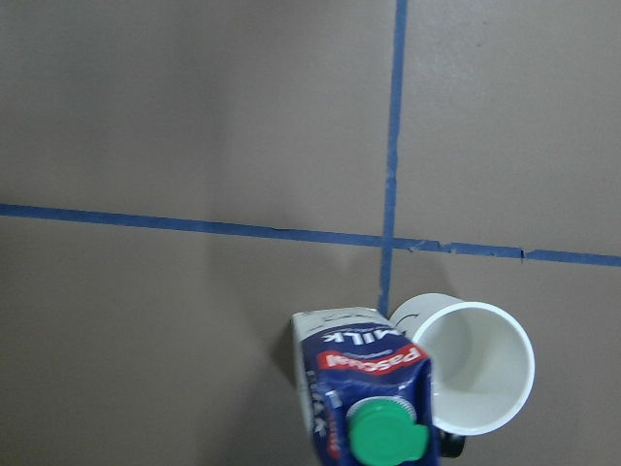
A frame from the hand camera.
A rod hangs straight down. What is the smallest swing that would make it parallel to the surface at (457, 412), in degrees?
3 deg
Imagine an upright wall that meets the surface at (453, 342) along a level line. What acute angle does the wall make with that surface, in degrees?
85 deg
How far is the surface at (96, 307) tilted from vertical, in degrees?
90 deg
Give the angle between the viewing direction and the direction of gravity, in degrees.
4 deg
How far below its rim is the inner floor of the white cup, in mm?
84 mm
